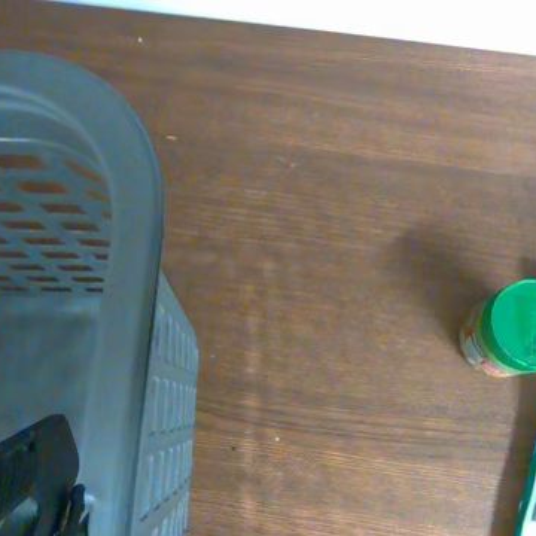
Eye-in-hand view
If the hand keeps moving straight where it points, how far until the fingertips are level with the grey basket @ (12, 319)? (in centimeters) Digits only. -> 28.1
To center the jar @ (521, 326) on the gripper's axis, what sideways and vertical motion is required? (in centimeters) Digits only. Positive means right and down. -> [15.1, 12.2]
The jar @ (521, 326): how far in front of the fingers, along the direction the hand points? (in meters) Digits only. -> 0.229
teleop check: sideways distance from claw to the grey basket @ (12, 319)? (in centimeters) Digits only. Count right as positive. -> -26.3
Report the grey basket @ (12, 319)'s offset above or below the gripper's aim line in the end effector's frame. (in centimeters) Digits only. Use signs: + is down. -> 14.9
